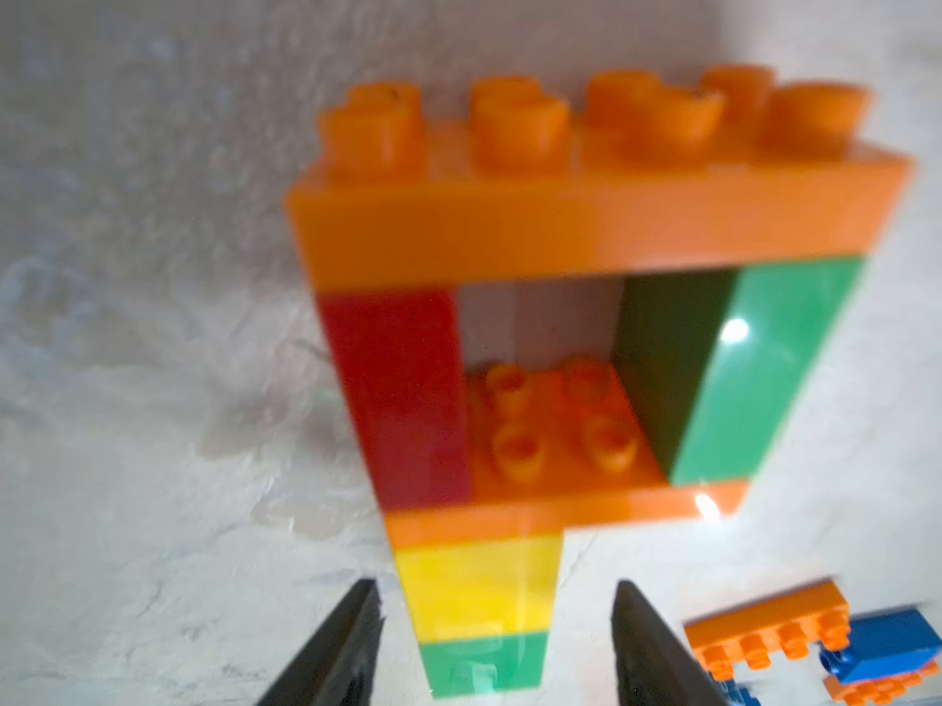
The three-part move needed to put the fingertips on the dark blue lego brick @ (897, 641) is 18.7 cm right, 10.9 cm down and 5.9 cm forward.
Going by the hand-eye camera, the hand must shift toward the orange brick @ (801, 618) down.
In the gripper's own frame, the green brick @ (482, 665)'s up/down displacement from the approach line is 2.5 cm down.
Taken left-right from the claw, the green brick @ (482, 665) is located 0.4 cm left.
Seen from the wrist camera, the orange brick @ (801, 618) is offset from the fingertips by 12.3 cm right.
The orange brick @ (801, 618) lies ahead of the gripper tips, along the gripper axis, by 4.7 cm.
